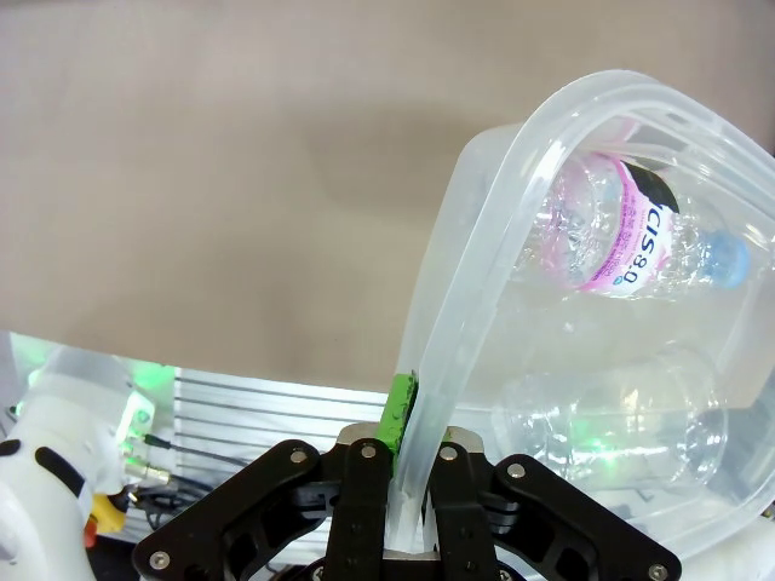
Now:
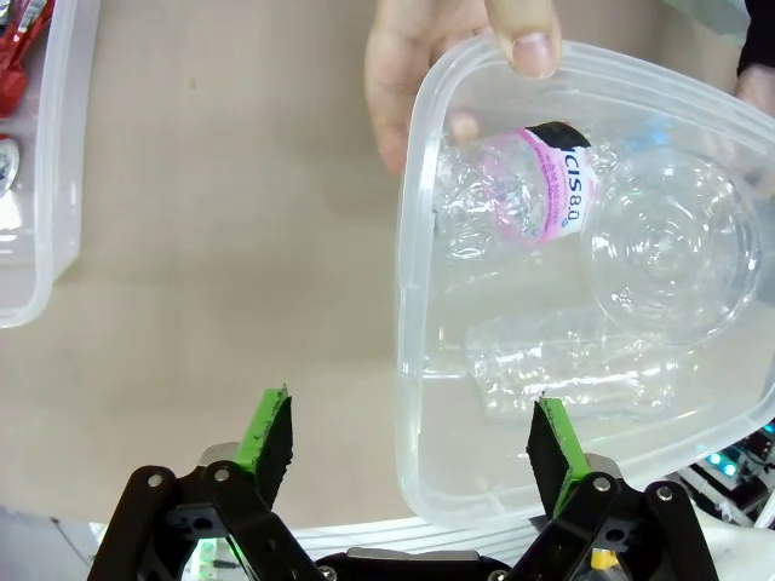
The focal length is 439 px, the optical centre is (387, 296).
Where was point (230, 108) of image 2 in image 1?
out of view
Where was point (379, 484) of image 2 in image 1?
[378, 334]
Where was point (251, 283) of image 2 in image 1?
[298, 29]
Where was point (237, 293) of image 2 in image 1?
[279, 37]
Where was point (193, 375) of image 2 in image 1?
[193, 126]
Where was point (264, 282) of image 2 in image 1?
[313, 31]
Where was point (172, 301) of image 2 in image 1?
[200, 33]
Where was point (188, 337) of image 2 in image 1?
[203, 77]
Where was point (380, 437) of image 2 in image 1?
[396, 265]
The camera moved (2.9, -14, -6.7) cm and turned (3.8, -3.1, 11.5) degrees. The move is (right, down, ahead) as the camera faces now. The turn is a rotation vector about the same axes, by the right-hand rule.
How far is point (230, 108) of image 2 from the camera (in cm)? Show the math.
Match in image 1: out of view, so can't triangulate
Estimated depth: about 29.6 cm
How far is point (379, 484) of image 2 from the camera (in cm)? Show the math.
Match in image 1: (378, 334)
Lens distortion: too large to triangulate
Estimated depth: about 42.5 cm
